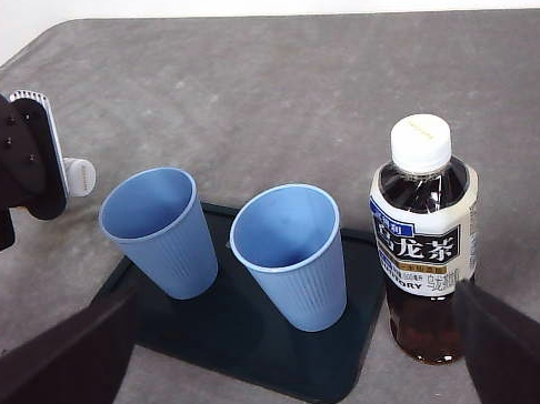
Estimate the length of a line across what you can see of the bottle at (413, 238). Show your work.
Real size ≈ 5.6 cm
Endpoints: (376, 238), (475, 239)
Size in pixels = √((475 − 376)² + (239 − 238)²) = 99 px
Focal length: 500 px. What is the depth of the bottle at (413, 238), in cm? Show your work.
Depth = focal length × real size ÷ size in pixels = 500 × 5.6 ÷ 99 = 28.3 cm
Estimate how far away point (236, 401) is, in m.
0.391
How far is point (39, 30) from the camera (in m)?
1.018
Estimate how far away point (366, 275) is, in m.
0.441
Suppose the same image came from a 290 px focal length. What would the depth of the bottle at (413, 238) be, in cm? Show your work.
Depth = focal length × real size ÷ size in pixels = 290 × 5.6 ÷ 99 = 16.4 cm
